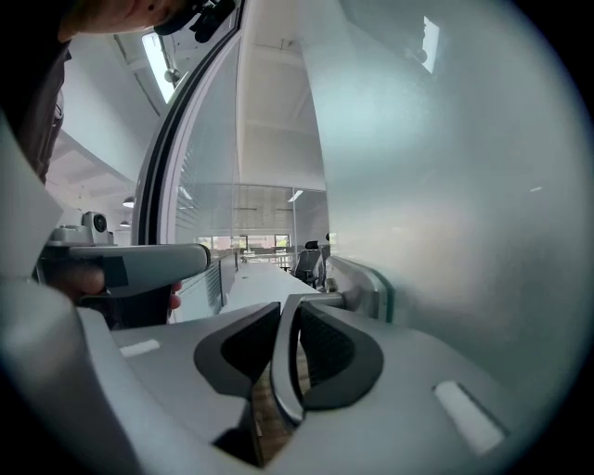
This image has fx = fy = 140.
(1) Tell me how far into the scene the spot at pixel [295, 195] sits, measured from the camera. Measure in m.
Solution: Roughly 3.35 metres.
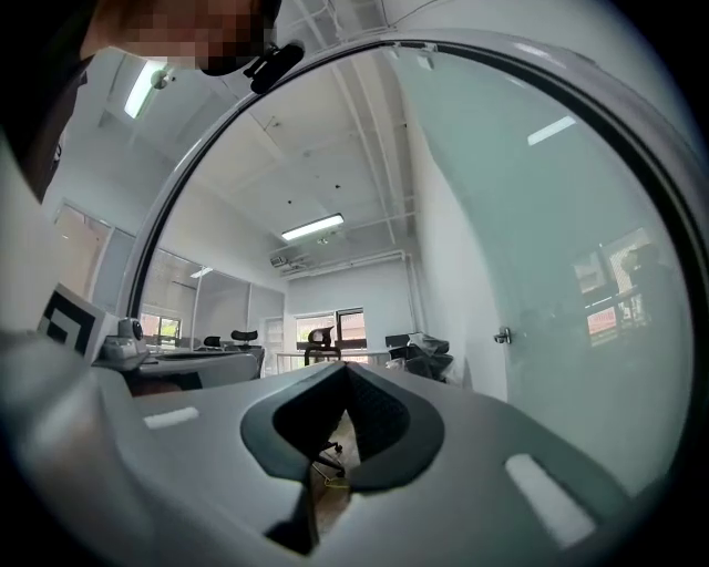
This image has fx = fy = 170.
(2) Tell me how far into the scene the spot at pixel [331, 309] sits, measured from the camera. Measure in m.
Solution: Roughly 4.40 metres.
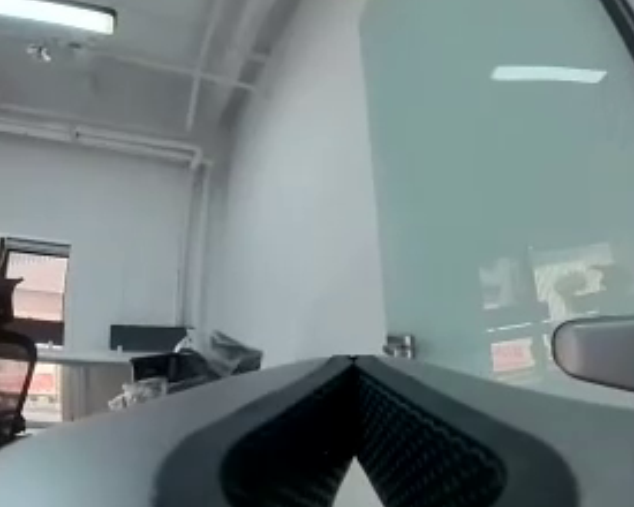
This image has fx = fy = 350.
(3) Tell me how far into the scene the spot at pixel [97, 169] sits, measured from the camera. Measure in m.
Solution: Roughly 3.44 metres.
